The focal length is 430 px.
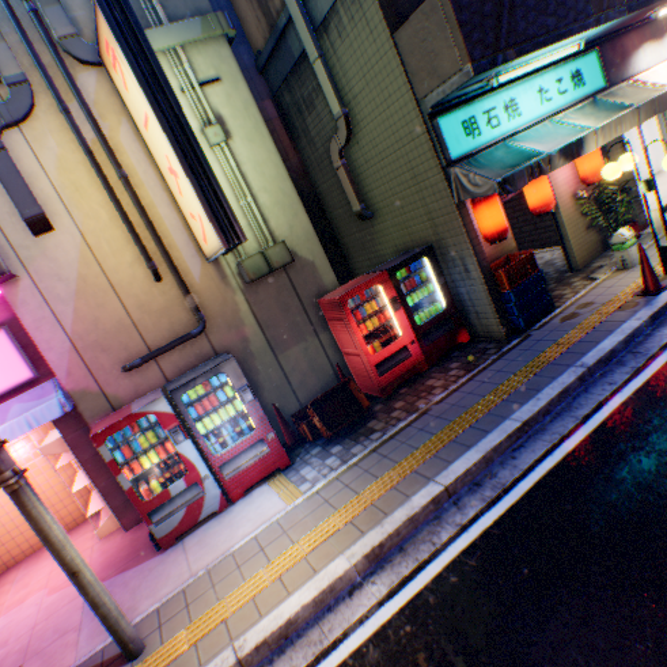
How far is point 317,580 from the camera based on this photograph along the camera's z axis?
4.54 m

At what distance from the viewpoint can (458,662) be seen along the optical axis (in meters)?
3.41

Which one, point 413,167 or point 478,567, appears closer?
point 478,567

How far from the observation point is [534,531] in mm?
4239

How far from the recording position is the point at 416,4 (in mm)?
7322

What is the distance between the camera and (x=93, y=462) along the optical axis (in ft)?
23.9

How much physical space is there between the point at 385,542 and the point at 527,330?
16.5ft

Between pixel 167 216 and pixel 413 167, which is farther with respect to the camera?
pixel 413 167

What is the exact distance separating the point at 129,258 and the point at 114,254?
224 millimetres

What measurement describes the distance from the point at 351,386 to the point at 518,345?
298 cm

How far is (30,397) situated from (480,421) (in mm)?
6757

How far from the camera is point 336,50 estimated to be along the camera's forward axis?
26.4 feet

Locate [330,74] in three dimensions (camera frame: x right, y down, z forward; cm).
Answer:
(-7, -489, 828)

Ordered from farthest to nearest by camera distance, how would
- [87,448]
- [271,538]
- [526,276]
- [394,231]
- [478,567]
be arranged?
[394,231]
[526,276]
[87,448]
[271,538]
[478,567]

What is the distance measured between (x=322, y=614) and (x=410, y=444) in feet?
8.34

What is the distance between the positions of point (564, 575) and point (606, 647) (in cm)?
64

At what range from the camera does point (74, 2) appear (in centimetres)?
654

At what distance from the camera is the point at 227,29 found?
24.1ft

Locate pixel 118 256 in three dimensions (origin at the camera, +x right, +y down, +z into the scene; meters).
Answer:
(-3.45, -1.23, 6.85)

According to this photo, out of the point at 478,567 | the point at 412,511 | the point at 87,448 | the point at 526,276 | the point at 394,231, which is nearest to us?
the point at 478,567

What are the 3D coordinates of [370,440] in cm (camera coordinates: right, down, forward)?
(57, 170, 685)

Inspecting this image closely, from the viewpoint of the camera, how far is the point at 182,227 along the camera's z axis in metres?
7.27
